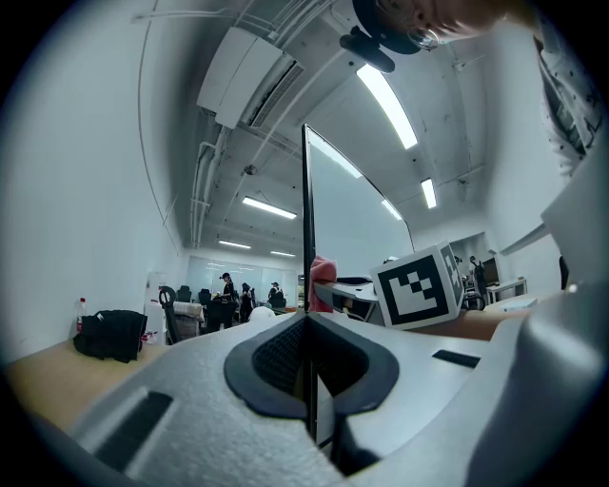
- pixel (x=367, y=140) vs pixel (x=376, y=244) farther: Pixel (x=367, y=140)
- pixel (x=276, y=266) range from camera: 5.11 metres
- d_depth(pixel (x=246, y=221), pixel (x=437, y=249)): 4.57 metres
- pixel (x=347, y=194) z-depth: 0.45 metres
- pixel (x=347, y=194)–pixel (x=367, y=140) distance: 2.37 metres
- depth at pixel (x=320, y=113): 1.66 metres
